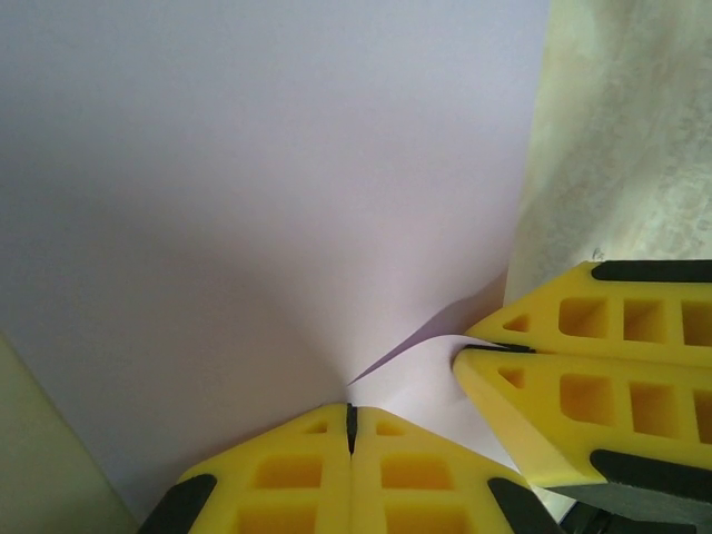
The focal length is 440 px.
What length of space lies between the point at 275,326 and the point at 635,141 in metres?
0.16

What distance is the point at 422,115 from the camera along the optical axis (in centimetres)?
8.2

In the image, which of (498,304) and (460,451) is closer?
(460,451)

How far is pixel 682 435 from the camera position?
8.4 cm

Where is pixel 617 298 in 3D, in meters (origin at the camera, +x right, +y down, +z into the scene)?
(0.064, 0.007, 0.102)

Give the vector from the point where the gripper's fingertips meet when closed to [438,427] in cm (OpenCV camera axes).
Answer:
(2.6, 1.2, 3.4)

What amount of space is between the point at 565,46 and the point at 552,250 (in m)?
0.06

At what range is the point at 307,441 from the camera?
0.07 m

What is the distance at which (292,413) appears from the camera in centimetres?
8.4

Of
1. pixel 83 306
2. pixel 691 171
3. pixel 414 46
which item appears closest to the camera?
pixel 83 306

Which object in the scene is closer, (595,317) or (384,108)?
(384,108)

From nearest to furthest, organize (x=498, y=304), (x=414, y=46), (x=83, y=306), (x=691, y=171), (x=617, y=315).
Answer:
1. (x=83, y=306)
2. (x=414, y=46)
3. (x=617, y=315)
4. (x=498, y=304)
5. (x=691, y=171)

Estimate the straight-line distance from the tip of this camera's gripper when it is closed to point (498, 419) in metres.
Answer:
0.04

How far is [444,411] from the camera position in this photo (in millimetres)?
127

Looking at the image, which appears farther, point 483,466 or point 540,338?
point 540,338

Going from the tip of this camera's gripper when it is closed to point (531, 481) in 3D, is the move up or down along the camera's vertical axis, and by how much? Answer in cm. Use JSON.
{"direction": "down", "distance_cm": 1.9}

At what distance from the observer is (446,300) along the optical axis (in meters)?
0.11

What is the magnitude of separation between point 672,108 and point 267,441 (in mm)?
207

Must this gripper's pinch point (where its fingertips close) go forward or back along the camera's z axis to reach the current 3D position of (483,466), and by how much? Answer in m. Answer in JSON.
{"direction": "back", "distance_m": 0.027}

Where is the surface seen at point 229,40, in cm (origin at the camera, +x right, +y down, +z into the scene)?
(-1.5, -2.9, 5.4)

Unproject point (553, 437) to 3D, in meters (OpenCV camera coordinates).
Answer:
(0.043, 0.035, 0.092)

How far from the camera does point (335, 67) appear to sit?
66 millimetres

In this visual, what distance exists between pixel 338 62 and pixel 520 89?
0.180 ft

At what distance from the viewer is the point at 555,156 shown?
124 millimetres

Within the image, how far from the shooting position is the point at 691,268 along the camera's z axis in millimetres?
100

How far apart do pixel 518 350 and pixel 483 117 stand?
5.5 cm

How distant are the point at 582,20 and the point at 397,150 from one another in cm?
7.1
